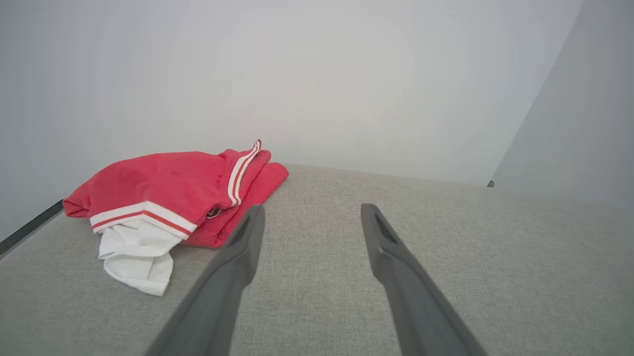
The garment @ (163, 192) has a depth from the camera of 23.7 cm.
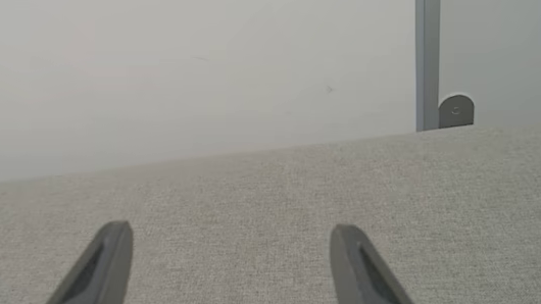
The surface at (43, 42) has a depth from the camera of 61.7 cm.
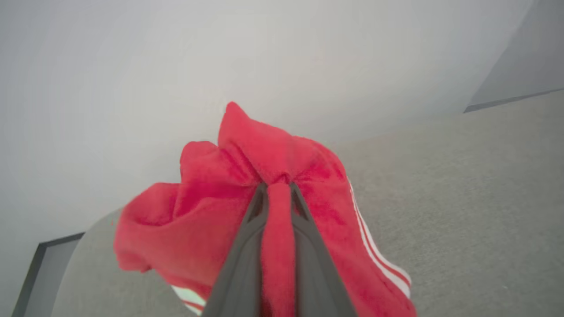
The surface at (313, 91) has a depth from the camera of 45.1 cm.
